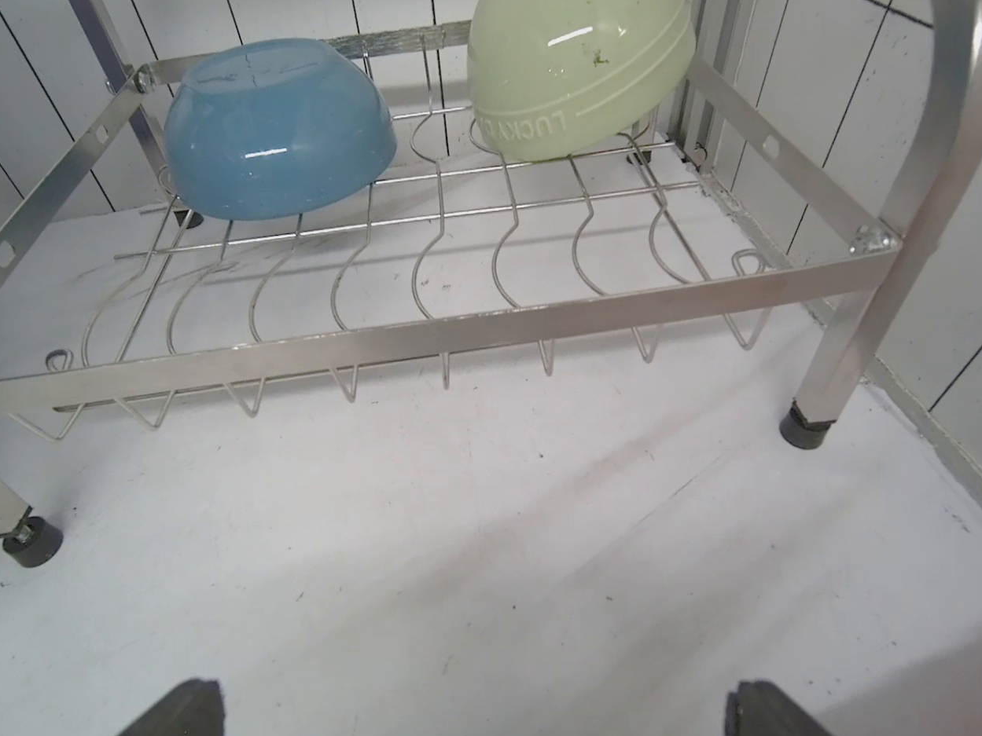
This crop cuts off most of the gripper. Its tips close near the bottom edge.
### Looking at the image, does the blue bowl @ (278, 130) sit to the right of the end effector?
No

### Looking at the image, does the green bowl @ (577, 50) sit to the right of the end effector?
Yes

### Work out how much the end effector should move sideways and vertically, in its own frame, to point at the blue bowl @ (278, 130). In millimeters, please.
The gripper should go 90 mm left and 86 mm up.

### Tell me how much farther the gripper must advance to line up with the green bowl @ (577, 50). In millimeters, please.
Around 199 mm forward.

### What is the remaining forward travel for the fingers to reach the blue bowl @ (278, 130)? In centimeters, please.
Around 19.5 cm forward.

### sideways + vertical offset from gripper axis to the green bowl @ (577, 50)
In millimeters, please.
Shift 39 mm right and 114 mm up.

